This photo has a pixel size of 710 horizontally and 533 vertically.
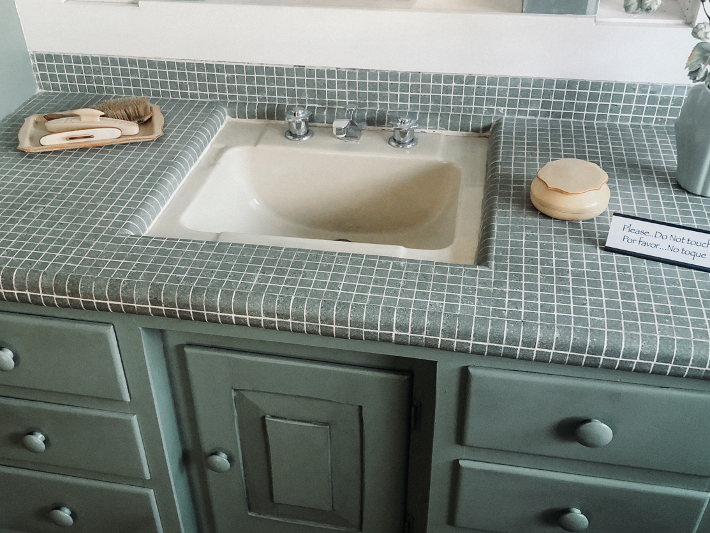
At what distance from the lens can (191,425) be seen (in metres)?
1.29

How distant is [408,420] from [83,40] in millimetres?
1063

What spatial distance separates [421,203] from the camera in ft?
4.93

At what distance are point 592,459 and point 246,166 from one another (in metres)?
0.87

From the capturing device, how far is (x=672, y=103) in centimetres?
145

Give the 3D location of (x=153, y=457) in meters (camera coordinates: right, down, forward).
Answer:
(-0.35, 0.33, 1.28)

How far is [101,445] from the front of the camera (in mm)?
1275

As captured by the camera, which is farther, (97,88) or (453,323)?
(97,88)

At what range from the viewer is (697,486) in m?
1.09

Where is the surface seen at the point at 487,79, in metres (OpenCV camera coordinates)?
(0.26, -0.37, 1.48)

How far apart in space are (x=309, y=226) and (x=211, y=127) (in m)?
0.29

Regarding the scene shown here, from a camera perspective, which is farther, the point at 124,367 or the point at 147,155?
the point at 147,155

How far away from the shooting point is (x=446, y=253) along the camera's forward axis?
3.94ft

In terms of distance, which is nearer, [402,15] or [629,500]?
[629,500]

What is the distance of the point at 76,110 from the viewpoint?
1.51m

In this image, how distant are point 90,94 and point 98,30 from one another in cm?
14

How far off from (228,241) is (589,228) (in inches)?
22.7

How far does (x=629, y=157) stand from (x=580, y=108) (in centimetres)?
17

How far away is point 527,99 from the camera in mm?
1491

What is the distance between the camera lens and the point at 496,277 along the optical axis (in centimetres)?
108

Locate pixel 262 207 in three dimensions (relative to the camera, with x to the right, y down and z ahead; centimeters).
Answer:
(-20, -12, 156)
